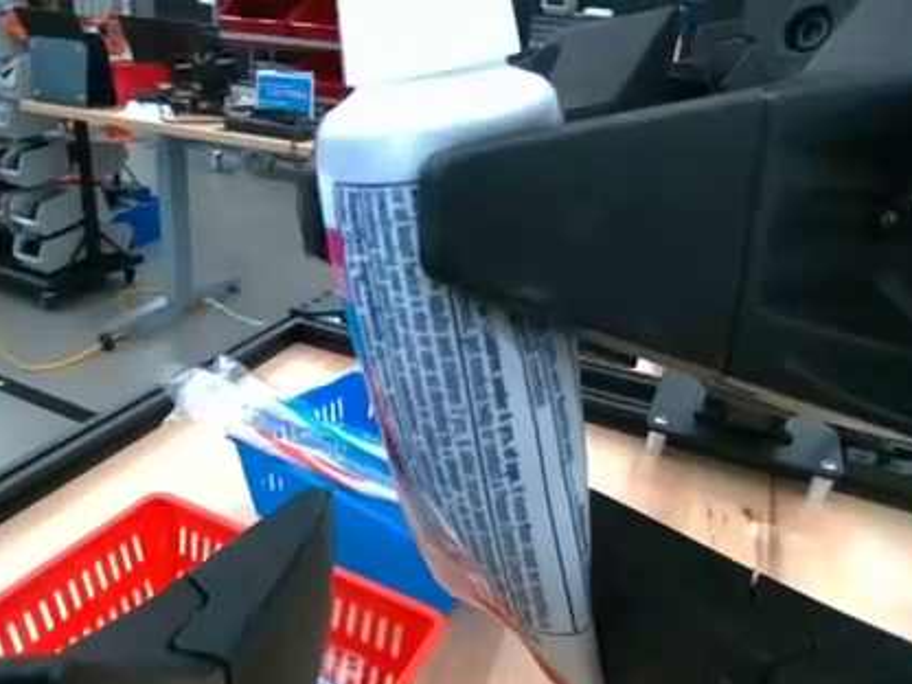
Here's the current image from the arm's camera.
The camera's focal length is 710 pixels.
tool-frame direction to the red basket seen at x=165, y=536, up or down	down
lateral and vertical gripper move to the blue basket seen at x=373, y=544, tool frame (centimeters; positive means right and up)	(-1.7, -12.2)
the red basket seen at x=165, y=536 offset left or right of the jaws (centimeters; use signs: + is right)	-11.4
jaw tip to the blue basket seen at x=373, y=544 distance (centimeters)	23.1
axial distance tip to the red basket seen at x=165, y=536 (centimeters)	19.1
